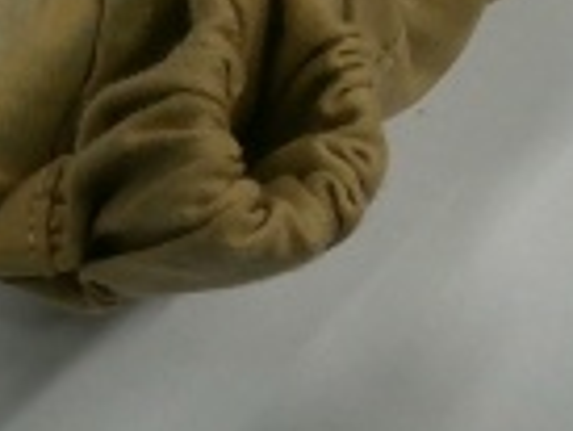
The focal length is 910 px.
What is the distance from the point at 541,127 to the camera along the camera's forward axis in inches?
7.31

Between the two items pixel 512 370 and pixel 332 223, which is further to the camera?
pixel 512 370

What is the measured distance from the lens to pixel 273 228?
0.09 m

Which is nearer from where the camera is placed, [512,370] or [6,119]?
[6,119]

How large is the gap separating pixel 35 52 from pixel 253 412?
68 mm

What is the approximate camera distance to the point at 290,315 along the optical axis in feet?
0.49

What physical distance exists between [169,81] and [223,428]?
6.6 cm

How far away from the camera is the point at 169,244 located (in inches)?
3.40

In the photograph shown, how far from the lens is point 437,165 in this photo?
174 mm

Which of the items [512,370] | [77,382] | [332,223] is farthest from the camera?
[512,370]

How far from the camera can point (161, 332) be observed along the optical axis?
0.14 metres

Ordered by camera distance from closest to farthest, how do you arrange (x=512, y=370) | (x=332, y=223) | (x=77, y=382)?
(x=332, y=223) → (x=77, y=382) → (x=512, y=370)

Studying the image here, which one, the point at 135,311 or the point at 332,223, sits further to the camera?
the point at 135,311

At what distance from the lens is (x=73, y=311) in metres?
0.14

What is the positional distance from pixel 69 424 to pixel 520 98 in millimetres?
110

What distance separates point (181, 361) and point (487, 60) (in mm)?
92

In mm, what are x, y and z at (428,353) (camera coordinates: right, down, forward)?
(22, 22, 153)

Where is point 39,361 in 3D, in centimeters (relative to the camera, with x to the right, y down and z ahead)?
(-3.7, 2.2, 13.3)

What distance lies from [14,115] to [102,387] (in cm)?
5.3

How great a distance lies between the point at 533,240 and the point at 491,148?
0.065 ft

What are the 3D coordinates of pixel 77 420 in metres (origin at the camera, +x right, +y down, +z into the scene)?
(-0.031, 0.030, 0.130)

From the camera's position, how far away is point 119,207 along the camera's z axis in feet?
0.29

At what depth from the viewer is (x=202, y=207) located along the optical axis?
0.08m
